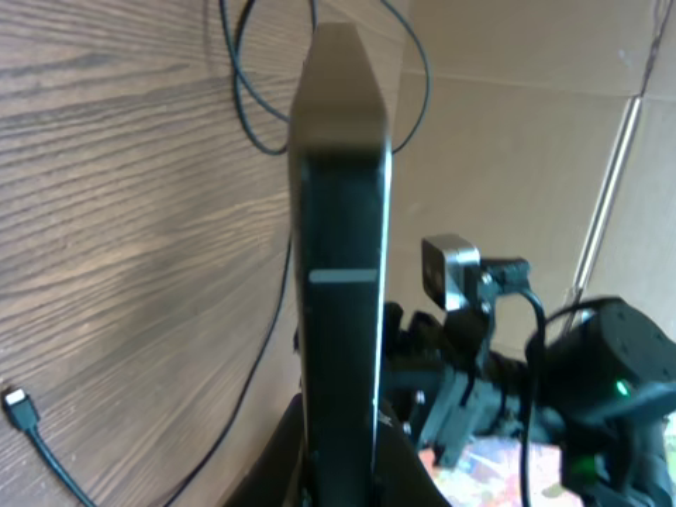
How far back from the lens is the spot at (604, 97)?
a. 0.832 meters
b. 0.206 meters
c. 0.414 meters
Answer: a. 0.832 meters
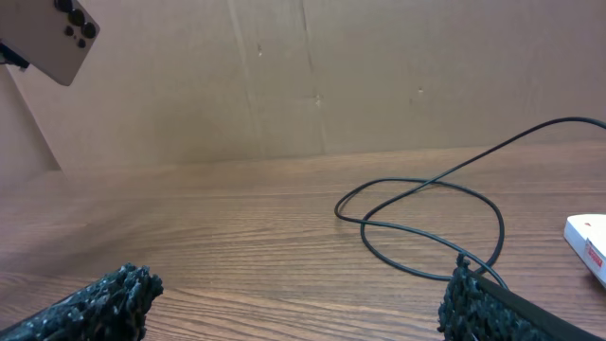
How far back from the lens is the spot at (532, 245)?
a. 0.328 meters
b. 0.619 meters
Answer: a. 0.328 meters
